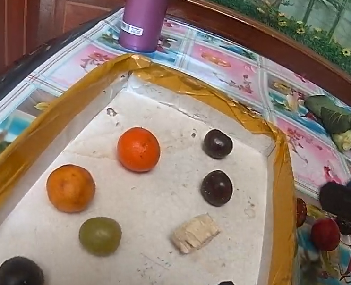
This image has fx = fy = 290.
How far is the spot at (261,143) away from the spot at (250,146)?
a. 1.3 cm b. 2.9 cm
a.
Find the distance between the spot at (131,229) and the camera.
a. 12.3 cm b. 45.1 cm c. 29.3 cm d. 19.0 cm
d.
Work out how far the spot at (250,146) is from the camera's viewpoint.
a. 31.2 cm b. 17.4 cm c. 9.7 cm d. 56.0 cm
a.
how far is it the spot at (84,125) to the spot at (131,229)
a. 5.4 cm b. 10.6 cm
b.
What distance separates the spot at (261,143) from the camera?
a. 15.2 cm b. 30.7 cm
b.
